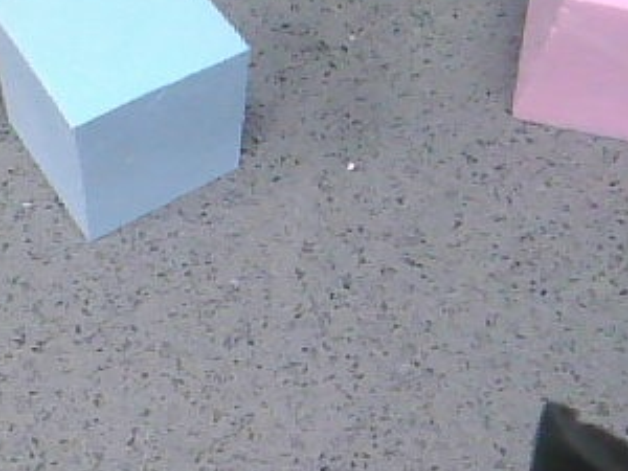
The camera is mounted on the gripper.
In this photo, of pixel (423, 101) and pixel (72, 13), the more distant one is pixel (423, 101).
As far as I can tell, pixel (199, 262) is 334 millimeters from the camera.
From the viewpoint of this photo, pixel (193, 281) is 330 millimeters away.
